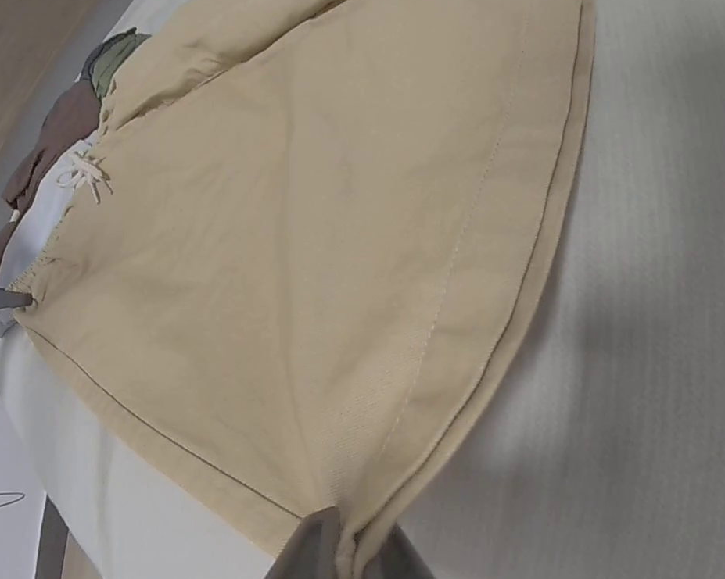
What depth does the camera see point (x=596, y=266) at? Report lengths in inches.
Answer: 4 inches
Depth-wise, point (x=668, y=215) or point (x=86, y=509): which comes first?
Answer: point (x=668, y=215)
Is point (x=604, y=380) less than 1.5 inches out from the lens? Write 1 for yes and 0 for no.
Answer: 0
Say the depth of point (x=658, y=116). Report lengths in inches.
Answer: 4 inches
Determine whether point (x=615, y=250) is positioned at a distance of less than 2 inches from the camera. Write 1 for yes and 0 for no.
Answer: 0
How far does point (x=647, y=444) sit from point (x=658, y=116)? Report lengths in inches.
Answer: 4 inches
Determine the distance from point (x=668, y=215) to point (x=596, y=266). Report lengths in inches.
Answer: 1 inch
